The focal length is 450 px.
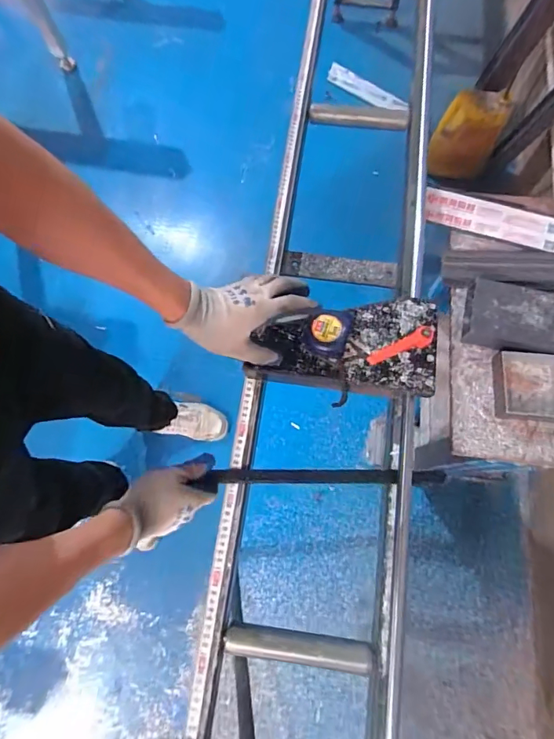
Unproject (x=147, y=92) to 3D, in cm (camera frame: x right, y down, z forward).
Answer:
(-56.8, -121.6, 188.1)

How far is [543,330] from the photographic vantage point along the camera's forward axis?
69.1 cm

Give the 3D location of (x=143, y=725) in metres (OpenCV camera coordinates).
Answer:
(-0.329, 0.879, 1.208)

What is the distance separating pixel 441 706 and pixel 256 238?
156.1 cm

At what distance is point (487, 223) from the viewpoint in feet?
2.605

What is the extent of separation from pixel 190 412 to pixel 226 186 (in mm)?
973

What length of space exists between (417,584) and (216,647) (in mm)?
793

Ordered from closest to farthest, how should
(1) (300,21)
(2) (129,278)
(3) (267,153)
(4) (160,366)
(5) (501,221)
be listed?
(2) (129,278) → (5) (501,221) → (4) (160,366) → (3) (267,153) → (1) (300,21)

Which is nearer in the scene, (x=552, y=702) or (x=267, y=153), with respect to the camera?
(x=552, y=702)

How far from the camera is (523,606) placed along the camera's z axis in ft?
3.890

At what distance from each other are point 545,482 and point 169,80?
2134mm

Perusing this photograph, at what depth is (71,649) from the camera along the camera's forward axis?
126.5 centimetres

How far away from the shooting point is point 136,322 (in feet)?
4.859

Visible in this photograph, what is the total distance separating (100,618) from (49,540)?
95.3 centimetres

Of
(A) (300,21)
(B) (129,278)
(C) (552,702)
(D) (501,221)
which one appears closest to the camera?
(B) (129,278)

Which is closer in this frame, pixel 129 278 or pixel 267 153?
pixel 129 278

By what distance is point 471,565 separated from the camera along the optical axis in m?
1.228

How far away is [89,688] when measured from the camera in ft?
4.077

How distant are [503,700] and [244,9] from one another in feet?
9.056

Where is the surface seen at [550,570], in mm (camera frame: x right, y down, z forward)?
(704, 512, 1179)

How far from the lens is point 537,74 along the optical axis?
1.382 m

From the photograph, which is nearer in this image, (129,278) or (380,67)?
(129,278)

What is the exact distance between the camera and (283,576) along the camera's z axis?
1271mm
